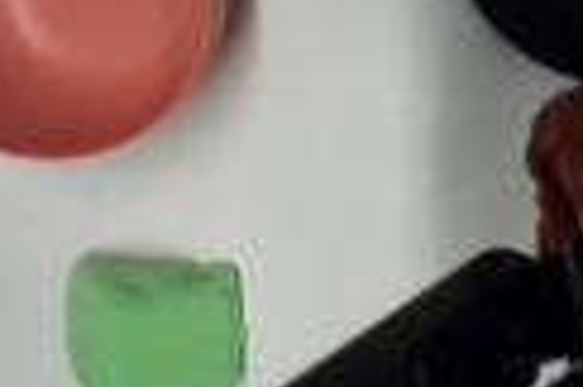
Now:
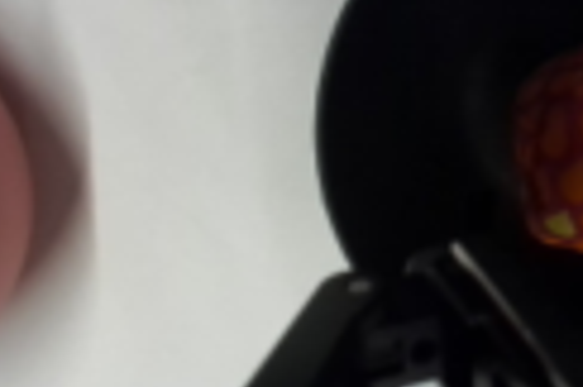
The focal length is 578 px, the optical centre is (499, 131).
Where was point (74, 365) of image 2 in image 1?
[245, 127]
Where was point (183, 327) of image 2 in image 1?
[323, 94]
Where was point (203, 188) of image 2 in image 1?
out of view
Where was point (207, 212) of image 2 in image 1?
[339, 5]
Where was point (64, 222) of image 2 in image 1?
[238, 17]
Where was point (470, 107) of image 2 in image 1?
out of view
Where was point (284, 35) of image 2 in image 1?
out of view
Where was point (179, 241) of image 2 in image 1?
[319, 28]
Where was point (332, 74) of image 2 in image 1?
out of view
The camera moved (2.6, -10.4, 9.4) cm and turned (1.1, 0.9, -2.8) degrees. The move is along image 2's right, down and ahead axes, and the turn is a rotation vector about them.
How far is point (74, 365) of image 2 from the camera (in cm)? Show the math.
Match in image 1: (245, 127)
Lens distortion: small
Corrected for the turn = (245, 127) rotated by (-1.1, -0.9, 2.8) degrees = (234, 125)
Shift in y = 125 − 365 = -240 px
Pixels from centre = 125 − 131 = -6 px
Depth = (focal length × move down − pixels from centre × move ahead) ÷ shift = (578 × (-10.4) − (-6) × 9.4) ÷ (-240) = (-6011.2 − (-56.4)) ÷ (-240) = -5954.8 ÷ (-240) = 24.8 cm
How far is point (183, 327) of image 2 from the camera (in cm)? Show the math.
Match in image 1: (323, 94)
Lens distortion: small
Corrected for the turn = (323, 94) rotated by (-1.1, -0.9, 2.8) degrees = (315, 96)
Shift in y = 96 − 327 = -231 px
Pixels from centre = 96 − 131 = -35 px
Depth = (focal length × move down − pixels from centre × move ahead) ÷ shift = (578 × (-10.4) − (-35) × 9.4) ÷ (-231) = (-6011.2 − (-329)) ÷ (-231) = -5682.2 ÷ (-231) = 24.6 cm
